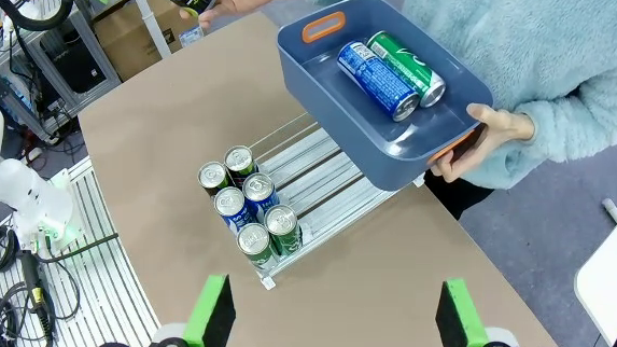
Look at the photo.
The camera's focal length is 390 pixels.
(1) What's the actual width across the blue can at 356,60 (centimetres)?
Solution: About 4.8 centimeters
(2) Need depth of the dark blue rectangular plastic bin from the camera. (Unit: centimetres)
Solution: About 43.3 centimeters
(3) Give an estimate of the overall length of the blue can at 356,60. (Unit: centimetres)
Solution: About 13.7 centimeters
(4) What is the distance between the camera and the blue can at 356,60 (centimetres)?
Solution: About 54.2 centimeters
